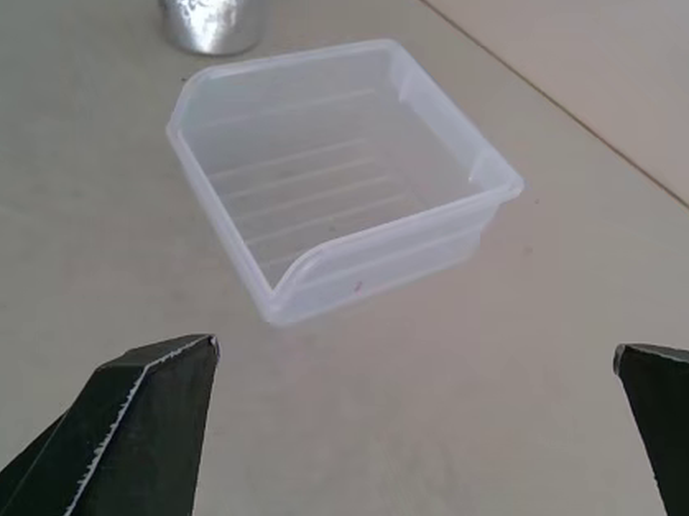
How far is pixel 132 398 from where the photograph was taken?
2.80 inches

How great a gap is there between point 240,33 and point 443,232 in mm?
163

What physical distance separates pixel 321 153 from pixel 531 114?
127 mm

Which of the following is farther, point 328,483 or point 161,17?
point 161,17

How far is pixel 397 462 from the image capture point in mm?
215

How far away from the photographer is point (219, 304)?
24.6 centimetres

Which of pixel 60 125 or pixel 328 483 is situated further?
pixel 60 125

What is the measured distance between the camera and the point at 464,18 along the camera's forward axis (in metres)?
0.41

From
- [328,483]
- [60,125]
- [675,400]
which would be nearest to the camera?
[675,400]

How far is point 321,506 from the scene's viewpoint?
0.20 meters

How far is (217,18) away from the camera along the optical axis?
0.33 metres

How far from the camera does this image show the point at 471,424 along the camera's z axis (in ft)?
0.74

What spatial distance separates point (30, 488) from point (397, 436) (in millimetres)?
172

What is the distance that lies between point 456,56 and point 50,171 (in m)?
0.23

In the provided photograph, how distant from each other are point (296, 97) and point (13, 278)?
141mm

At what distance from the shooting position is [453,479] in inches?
8.40

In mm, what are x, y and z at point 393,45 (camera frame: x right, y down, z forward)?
(23, -100, 309)

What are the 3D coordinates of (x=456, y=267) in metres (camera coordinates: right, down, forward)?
(0.048, 0.004, 0.278)

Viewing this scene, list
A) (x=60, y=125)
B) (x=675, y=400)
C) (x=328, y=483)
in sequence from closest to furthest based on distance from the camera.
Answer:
(x=675, y=400), (x=328, y=483), (x=60, y=125)

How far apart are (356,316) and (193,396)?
163mm

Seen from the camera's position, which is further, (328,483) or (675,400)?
(328,483)

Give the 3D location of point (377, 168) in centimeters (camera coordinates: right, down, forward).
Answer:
(1.6, -4.2, 30.9)

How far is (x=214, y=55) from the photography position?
34.7 cm
